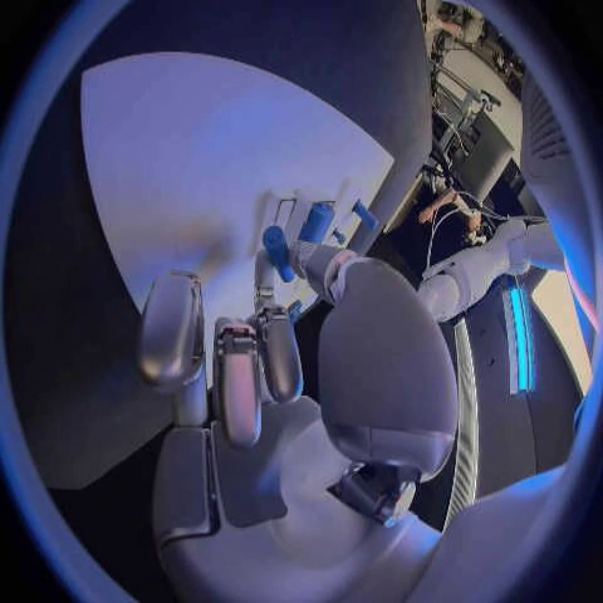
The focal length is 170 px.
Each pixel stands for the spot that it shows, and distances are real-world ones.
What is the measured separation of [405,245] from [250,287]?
107.79 inches

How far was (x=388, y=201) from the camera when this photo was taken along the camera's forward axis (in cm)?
41.0

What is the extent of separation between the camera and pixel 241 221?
11.9 cm

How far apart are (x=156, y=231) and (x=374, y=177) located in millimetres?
297

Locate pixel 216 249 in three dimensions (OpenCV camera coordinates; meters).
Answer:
(-0.061, -0.031, 0.118)

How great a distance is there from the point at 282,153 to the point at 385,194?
0.35 m

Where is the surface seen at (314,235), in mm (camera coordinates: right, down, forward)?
(17, -50, 157)

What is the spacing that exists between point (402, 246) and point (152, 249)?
281.9 centimetres

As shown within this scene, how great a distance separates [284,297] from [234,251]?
0.16m

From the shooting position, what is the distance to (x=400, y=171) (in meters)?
0.32

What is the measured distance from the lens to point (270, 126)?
0.08 m

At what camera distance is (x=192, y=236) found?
0.311 feet

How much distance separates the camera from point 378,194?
0.31m

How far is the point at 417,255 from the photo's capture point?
7.128ft

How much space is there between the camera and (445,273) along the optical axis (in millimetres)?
295

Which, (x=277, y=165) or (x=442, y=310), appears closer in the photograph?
(x=277, y=165)

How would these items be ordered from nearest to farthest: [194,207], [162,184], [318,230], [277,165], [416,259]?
[162,184] < [194,207] < [277,165] < [318,230] < [416,259]

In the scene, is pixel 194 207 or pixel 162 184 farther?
pixel 194 207

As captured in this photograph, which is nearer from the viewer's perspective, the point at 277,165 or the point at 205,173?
the point at 205,173

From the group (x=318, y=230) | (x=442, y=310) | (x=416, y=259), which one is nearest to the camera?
(x=318, y=230)

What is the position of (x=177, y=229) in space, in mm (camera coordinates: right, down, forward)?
(-71, -34, 83)

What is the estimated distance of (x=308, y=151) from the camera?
4.58 inches

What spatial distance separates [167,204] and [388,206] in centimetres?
55.8
